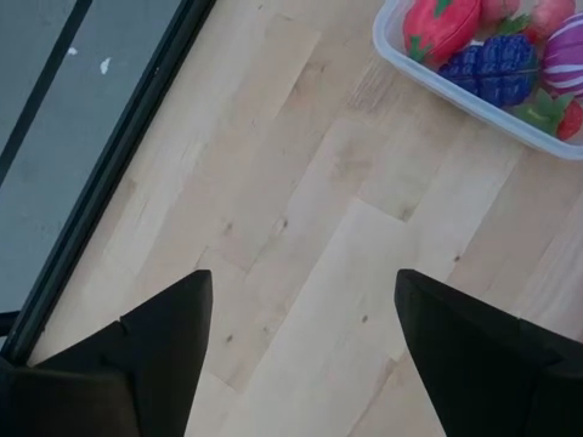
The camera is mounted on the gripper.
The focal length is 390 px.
How far off is the red strawberry seen at [441, 26] from whoever took this picture, in cm? Roughly is fine. Leave out the unit.
Answer: 28
The point at [235, 245] — depth, in cm? Roughly is fine. Leave out the unit.
Answer: 35
Depth to the point at [330, 324], please. I need it in cm. Roughly is fine. Leave out the unit.
Answer: 32
I'm wondering how far the red strawberry seen at [441, 26] is from the point at [380, 157]. I need it in cm. Roughly is fine. Leave out the unit.
Answer: 10
How far from the point at [530, 236] is the point at [235, 245], in cm? Roughly is fine. Leave out the unit.
Answer: 23
